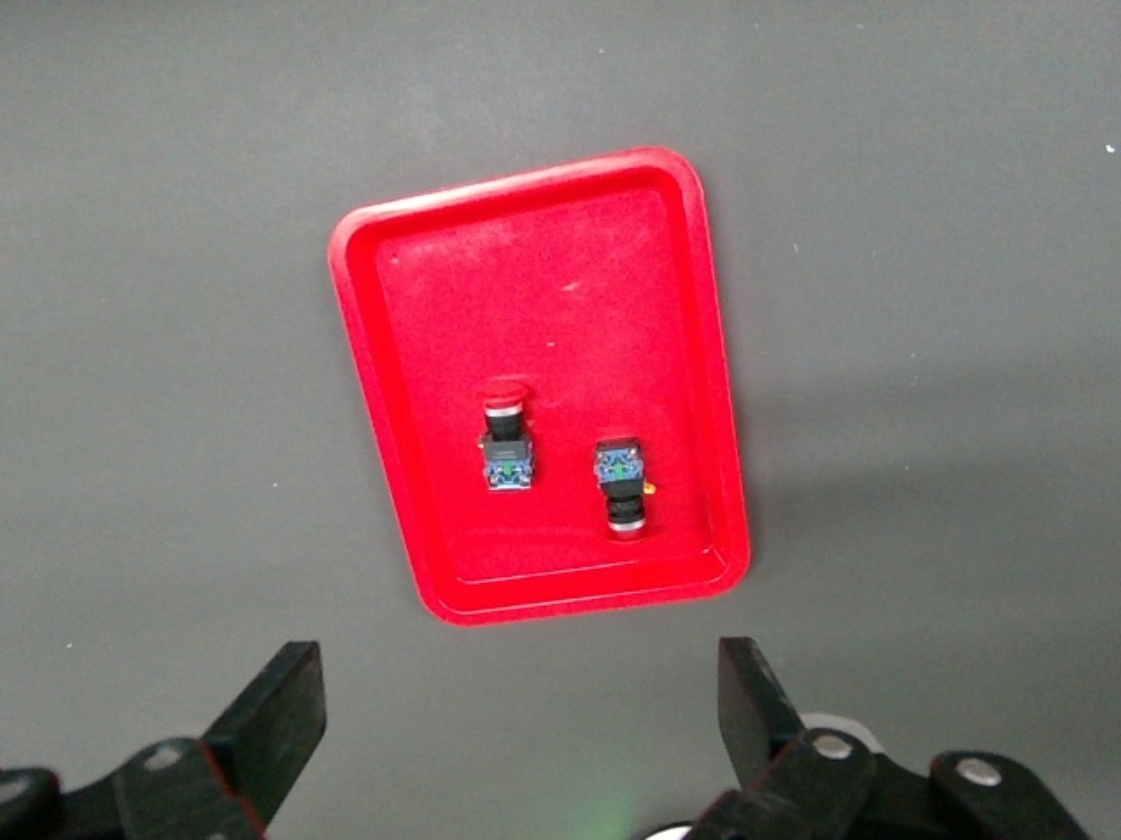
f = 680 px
- How much distance separates the camera from the red tray at x=563, y=280, in millimeters? Roughly is fine.
= 494
- Can you estimate how wide the red tray at x=563, y=280 actually is, in millimeters? Roughly is fine.
= 263
